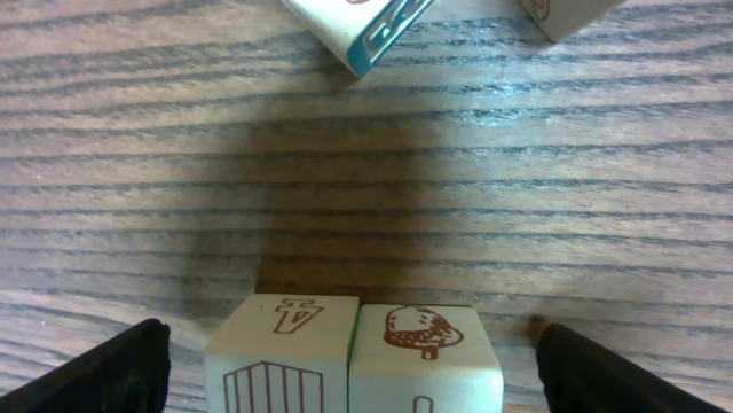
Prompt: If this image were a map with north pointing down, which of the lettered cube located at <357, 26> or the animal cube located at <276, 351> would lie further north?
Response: the animal cube

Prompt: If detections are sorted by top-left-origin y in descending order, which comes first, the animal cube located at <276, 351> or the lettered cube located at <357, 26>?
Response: the animal cube

